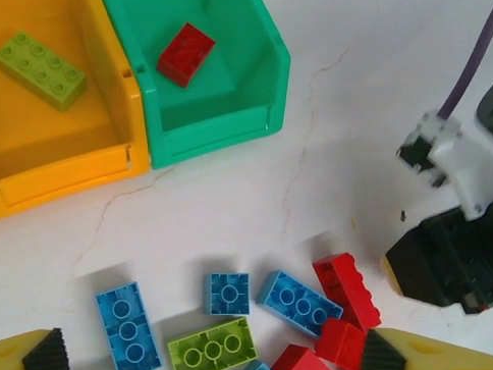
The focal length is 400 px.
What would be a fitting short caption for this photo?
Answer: Toy bricks and two bins
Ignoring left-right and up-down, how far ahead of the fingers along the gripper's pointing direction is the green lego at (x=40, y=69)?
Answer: 0.252 m
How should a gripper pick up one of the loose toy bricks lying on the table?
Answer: Grip it by opposite sides
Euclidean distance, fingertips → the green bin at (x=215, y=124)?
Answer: 0.241 m
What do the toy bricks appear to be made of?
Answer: Hard plastic
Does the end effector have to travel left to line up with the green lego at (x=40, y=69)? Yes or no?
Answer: Yes
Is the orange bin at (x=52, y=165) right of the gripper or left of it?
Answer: Left
